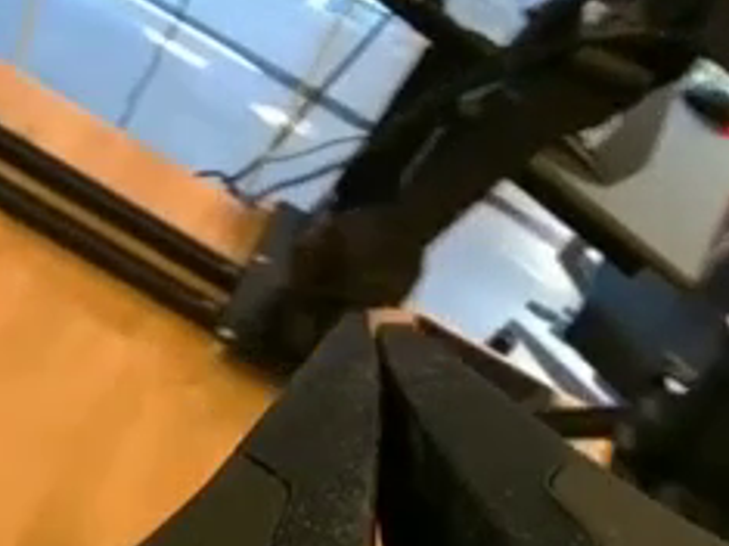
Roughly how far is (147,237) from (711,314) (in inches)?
55.22

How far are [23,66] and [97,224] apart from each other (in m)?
1.680

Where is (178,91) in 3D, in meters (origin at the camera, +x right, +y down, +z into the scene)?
(-0.504, -0.488, 2.635)

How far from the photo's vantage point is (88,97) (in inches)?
94.96

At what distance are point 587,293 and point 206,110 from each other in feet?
3.883

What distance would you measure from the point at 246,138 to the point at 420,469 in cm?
261.4

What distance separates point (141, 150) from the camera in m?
0.967

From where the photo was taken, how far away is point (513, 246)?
2851 mm

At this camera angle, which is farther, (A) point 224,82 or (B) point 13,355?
(A) point 224,82

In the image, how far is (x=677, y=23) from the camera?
557 mm

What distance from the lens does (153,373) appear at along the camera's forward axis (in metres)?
0.805

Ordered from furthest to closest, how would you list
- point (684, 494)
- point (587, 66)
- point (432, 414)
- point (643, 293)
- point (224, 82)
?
point (224, 82) → point (643, 293) → point (587, 66) → point (684, 494) → point (432, 414)

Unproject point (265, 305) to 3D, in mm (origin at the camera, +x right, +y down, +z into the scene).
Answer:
(-89, 27, 882)

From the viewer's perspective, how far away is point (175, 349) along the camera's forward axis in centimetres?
83.5

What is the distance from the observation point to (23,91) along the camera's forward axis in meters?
0.932

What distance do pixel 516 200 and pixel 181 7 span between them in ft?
3.719

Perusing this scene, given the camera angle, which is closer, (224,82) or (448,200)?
(448,200)

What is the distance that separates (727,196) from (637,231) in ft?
0.964

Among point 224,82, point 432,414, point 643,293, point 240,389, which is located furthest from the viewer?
point 224,82

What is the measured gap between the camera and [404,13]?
1223 millimetres

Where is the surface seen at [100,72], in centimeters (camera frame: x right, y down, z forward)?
(-68.4, -51.6, 251.0)

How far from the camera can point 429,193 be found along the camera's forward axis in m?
0.740

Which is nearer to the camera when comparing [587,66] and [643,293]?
[587,66]
